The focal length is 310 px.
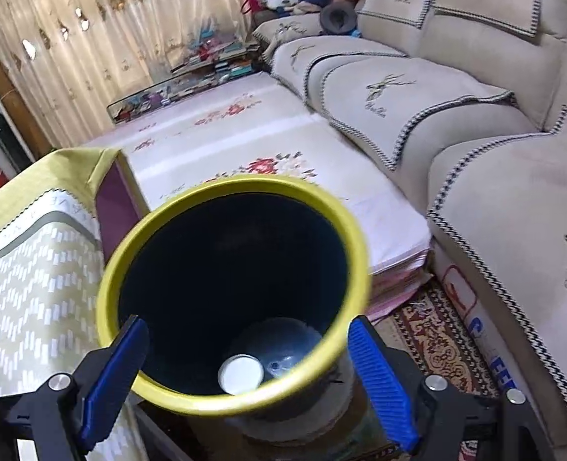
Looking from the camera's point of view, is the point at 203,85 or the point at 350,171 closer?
the point at 350,171

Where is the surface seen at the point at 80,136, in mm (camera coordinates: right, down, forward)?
(-1861, -906, 2327)

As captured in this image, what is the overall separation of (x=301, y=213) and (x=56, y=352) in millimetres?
244

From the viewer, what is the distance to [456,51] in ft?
3.259

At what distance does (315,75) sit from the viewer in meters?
1.249

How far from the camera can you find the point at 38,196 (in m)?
0.302

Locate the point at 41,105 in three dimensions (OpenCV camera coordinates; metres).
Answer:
(-2.152, -1.186, 1.991)

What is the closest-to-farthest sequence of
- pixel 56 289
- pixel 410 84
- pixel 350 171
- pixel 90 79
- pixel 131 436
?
pixel 131 436 → pixel 56 289 → pixel 410 84 → pixel 350 171 → pixel 90 79

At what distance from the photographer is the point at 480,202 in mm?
552

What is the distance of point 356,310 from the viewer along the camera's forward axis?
0.629ft

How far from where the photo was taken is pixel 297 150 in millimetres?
1233

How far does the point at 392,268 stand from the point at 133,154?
1515 millimetres

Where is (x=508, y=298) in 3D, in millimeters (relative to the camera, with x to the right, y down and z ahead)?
(440, 123, 468)

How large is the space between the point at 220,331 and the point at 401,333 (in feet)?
2.057

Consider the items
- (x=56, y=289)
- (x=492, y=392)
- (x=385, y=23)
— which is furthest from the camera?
(x=385, y=23)

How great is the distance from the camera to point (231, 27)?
2.261 meters

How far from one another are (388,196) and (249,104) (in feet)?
3.706

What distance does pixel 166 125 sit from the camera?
5.862ft

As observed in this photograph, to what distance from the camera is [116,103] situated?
222.2 centimetres

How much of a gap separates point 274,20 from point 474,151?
1.700m

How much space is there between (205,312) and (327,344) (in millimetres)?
217

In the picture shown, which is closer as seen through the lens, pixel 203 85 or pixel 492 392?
pixel 492 392

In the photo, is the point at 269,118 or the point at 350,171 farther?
the point at 269,118
